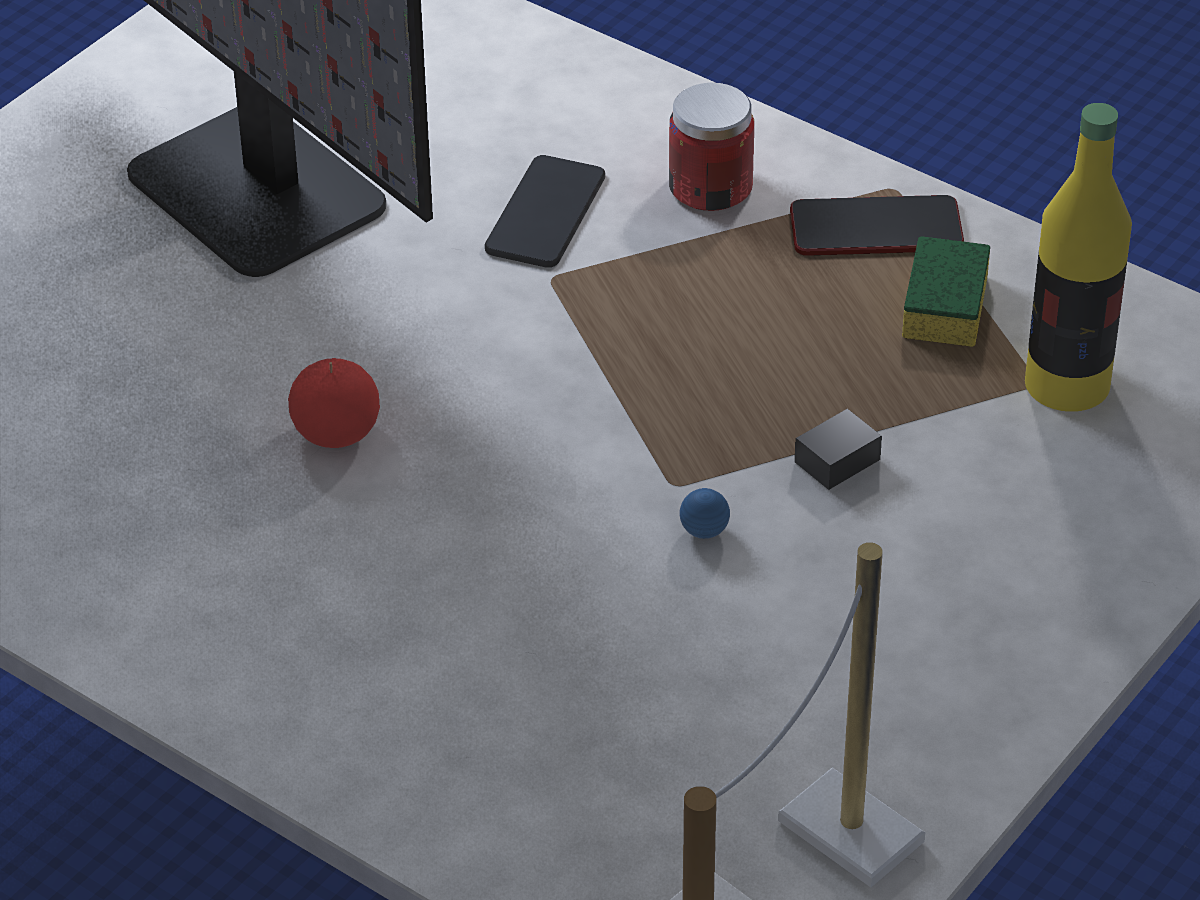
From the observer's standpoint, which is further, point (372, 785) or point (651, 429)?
point (651, 429)

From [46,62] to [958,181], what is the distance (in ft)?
4.052

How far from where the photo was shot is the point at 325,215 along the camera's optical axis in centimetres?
311.1

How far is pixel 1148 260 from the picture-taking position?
413.5 cm

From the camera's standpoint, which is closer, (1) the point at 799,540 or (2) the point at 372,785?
(2) the point at 372,785

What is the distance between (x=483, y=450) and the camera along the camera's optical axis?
113.78 inches

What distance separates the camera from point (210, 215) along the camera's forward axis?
3.112 meters

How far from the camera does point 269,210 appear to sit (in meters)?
3.117

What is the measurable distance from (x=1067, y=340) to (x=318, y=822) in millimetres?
786

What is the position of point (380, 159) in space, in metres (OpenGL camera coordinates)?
(-0.193, 0.256, -2.914)

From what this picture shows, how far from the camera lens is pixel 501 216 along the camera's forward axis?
10.205 ft

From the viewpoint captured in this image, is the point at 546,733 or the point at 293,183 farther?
the point at 293,183

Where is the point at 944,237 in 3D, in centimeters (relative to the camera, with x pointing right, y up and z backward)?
(32.1, 19.8, -308.2)

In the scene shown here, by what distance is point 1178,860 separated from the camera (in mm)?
3436

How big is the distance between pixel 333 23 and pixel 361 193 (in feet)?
0.972

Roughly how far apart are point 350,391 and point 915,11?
187.5 centimetres

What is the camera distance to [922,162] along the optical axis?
428.1 cm
